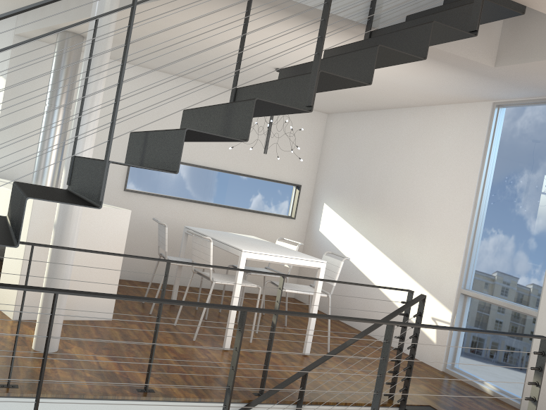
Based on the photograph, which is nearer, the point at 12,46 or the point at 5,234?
the point at 5,234

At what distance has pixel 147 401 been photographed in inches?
127

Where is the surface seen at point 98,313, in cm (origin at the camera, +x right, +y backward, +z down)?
(-130, -461, 81)

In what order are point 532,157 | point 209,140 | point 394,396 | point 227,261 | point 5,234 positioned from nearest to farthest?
point 5,234
point 209,140
point 394,396
point 532,157
point 227,261

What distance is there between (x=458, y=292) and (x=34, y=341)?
10.5 ft

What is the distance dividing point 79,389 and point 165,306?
93.7 inches

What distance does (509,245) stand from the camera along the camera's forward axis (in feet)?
15.5

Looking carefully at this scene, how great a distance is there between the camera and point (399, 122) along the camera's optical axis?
6.07m

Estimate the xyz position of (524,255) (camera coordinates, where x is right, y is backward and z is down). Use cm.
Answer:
(183, -458, 37)

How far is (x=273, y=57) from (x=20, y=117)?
267 centimetres

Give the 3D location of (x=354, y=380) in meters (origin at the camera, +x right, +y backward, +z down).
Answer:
(0.55, -4.28, 1.20)

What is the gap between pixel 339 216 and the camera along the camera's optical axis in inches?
267

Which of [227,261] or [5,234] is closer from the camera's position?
[5,234]

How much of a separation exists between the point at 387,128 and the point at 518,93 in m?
1.75

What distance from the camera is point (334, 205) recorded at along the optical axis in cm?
690

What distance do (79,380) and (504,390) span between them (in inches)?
119

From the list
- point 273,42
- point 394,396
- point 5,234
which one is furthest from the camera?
point 273,42

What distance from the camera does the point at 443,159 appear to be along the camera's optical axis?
5420 millimetres

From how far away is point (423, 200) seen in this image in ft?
18.3

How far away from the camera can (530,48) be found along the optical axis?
148 inches

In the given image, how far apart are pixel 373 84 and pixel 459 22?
7.68 feet

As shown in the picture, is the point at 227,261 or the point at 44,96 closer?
the point at 44,96

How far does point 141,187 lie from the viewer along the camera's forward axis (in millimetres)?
6576
